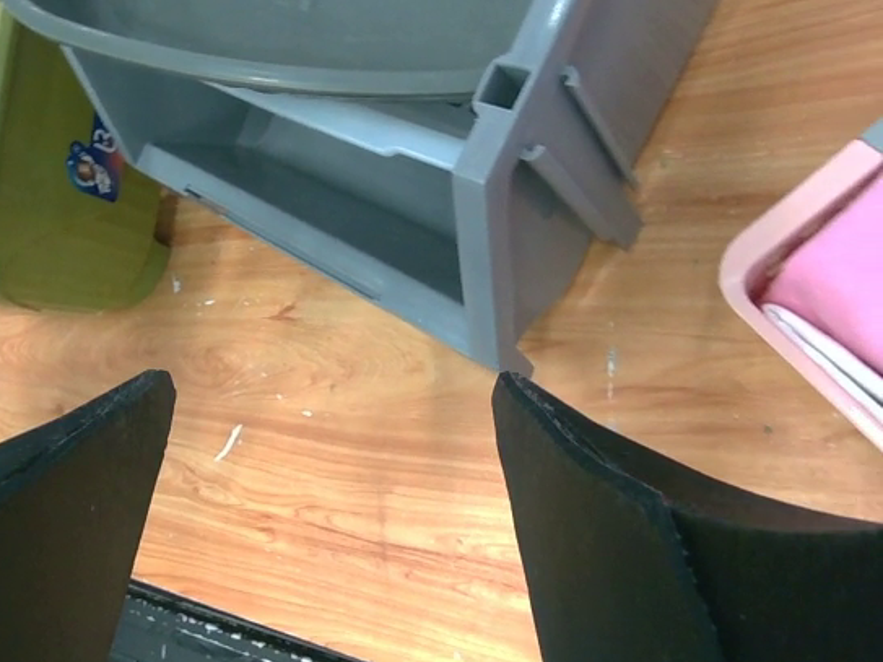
What's the forward offset of the pink basket at (750, 261) from the fingertips along the tool axis in centimeters?
Answer:
roughly 7.0 centimetres
I need to line up with the large container at (566, 121). How far sideways in centimeters?
Answer:
right 7.4 centimetres
For alignment with the pink basket at (750, 261), would you move the gripper left or right?
Answer:
right
